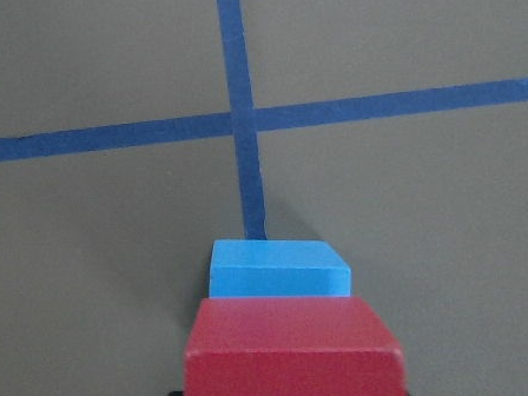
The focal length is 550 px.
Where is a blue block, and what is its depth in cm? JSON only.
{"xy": [278, 269], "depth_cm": 18.3}
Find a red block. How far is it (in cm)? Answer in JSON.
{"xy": [294, 349], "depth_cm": 13.0}
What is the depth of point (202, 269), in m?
0.234
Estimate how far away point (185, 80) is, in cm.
23.6
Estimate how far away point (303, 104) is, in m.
0.237
